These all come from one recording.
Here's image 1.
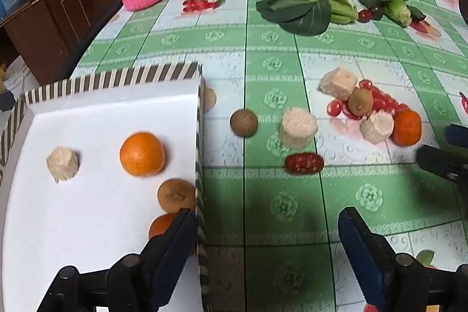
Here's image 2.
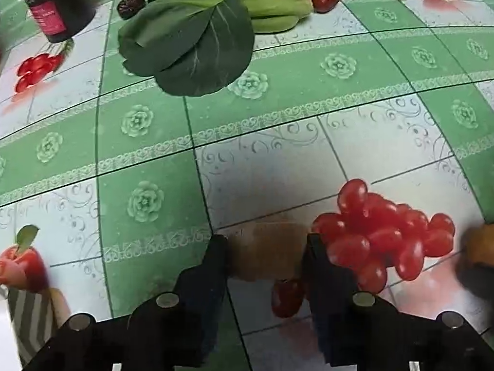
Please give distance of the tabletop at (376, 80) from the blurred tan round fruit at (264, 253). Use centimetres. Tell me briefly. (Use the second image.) The distance is about 12.6 cm.
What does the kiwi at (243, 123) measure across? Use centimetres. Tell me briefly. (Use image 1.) Close to 2.2 cm.
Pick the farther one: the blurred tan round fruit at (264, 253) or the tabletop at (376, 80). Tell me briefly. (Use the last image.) Probably the tabletop.
